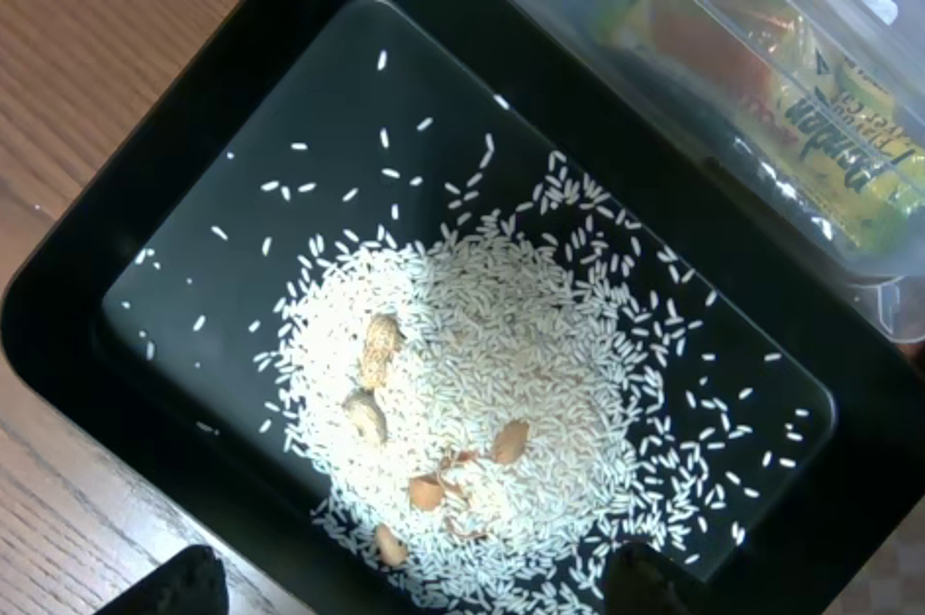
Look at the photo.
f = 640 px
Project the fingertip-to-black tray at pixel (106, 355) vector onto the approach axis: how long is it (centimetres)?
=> Approx. 13.9 centimetres.
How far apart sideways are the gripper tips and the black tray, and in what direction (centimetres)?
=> Left by 11.2 centimetres.
